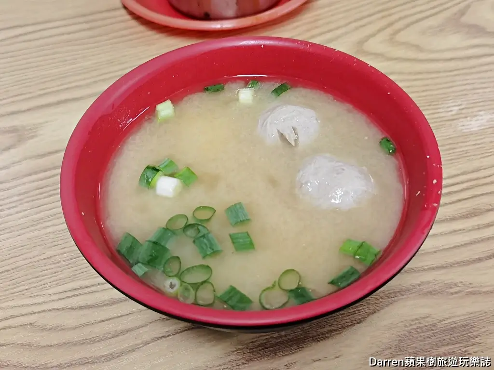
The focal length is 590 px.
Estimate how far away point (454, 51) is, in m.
0.297
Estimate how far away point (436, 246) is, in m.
0.227
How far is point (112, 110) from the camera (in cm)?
23.3
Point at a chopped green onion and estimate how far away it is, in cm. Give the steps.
Location: (235, 299)
Endpoints: (222, 292), (250, 306)
Size in the image = √((250 - 222)² + (306 - 292)²) = 31 px
True size ≈ 1.1 cm
Distance from the camera = focal length × true size / size in the image = 590 × 1.1 / 31 = 20.9 cm
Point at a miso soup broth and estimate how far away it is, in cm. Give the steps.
Location: (270, 180)
Endpoints: (102, 207), (402, 187)
Size in the image = √((402 - 102)² + (207 - 187)²) = 301 px
True size ≈ 11.7 cm
Distance from the camera = focal length × true size / size in the image = 590 × 11.7 / 301 = 22.9 cm
